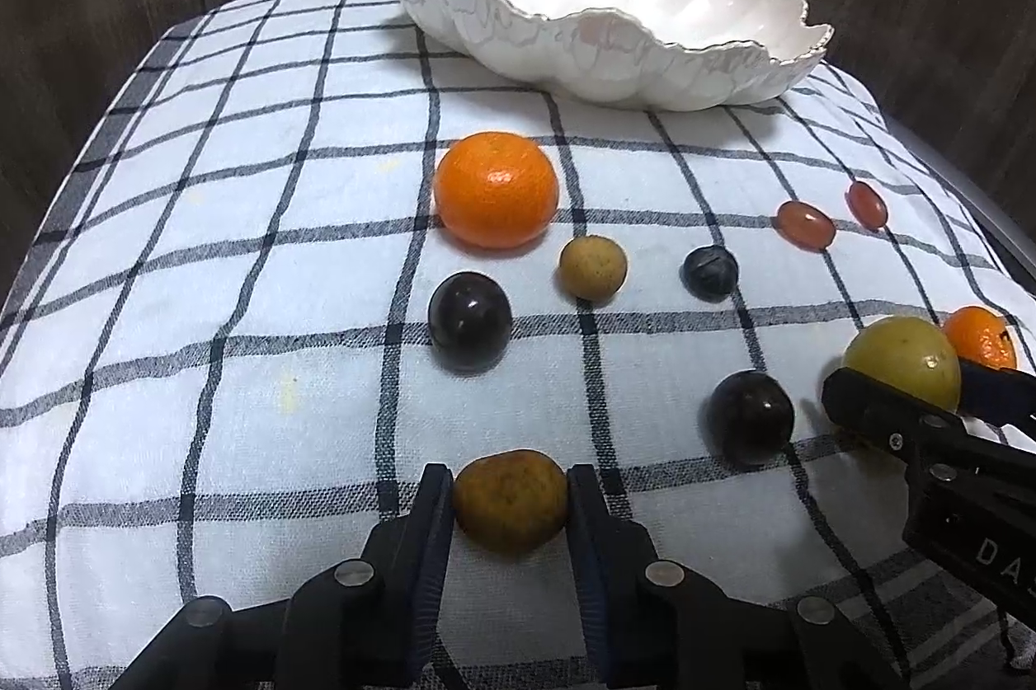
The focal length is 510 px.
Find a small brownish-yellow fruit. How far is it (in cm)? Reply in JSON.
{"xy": [510, 506], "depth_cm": 10.6}
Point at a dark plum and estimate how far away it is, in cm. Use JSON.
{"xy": [751, 415], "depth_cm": 13.2}
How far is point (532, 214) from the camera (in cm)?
16.9
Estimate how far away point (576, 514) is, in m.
0.10
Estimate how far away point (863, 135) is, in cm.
26.5
